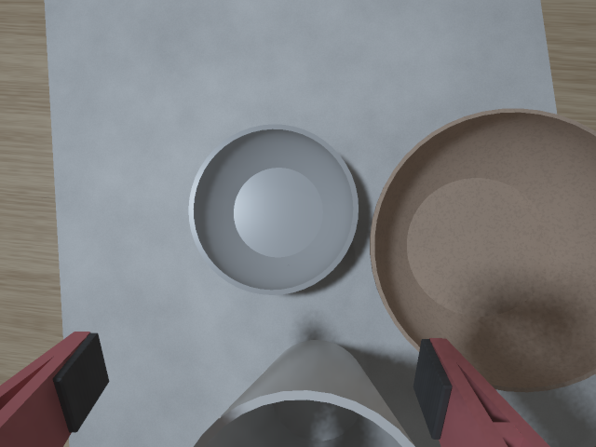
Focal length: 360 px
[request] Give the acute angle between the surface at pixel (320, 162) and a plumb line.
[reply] About 38°
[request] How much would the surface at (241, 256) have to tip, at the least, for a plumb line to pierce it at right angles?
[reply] About 42°
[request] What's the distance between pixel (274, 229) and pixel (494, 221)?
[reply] About 137 millimetres
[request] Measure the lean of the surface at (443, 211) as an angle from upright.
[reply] About 90°
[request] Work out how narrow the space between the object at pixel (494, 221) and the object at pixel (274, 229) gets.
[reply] About 10 millimetres
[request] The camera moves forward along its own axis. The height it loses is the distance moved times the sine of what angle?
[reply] About 84°
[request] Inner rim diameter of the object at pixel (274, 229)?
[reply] About 94 millimetres
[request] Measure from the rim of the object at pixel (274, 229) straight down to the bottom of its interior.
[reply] About 25 millimetres
